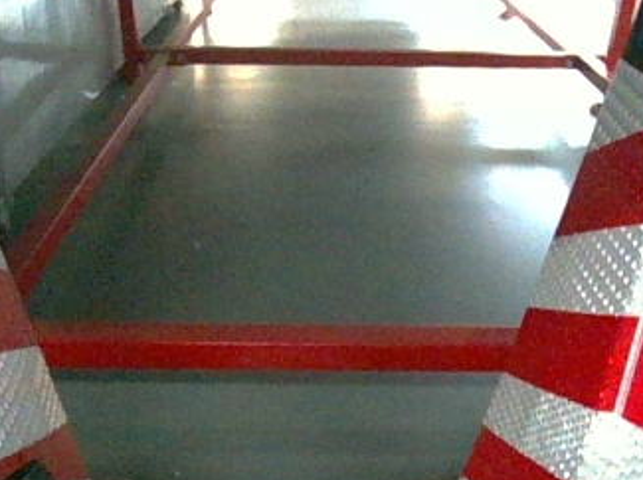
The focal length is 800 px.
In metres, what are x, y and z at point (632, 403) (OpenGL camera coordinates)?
(0.200, -0.106, -0.504)

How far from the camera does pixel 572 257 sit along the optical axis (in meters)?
0.560

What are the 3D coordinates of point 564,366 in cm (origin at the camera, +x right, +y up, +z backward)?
(17.2, -9.0, -55.7)

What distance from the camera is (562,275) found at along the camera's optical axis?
57.2 cm

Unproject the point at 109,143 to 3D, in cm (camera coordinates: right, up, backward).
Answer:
(-38.4, 17.4, -147.8)

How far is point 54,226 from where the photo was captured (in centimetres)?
116.2

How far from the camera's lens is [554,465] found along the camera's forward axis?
558mm

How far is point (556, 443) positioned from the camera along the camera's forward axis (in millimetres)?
558

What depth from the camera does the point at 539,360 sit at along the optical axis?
59.5cm

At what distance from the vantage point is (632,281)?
0.491m

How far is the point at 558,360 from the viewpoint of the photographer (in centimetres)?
56.4

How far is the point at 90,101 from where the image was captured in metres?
1.863
